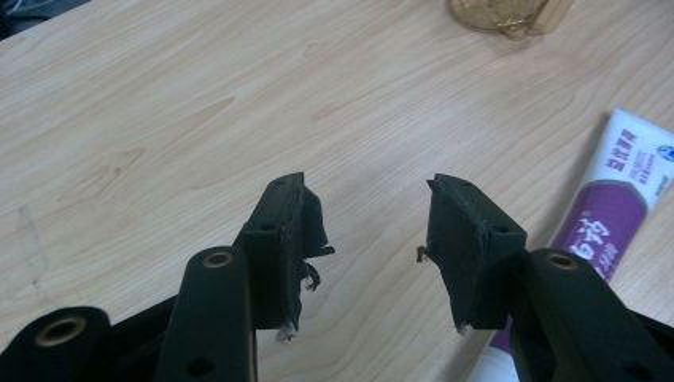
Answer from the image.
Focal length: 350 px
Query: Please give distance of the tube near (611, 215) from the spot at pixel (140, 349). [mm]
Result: approx 200 mm
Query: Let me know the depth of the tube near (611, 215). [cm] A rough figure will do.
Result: 17 cm, roughly.
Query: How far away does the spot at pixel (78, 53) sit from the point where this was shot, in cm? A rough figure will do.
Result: Close to 29 cm.
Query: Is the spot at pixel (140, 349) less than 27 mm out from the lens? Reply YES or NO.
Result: NO.
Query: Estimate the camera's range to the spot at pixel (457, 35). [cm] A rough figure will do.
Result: The depth is 26 cm.
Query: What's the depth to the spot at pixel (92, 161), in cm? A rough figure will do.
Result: Looks like 24 cm.
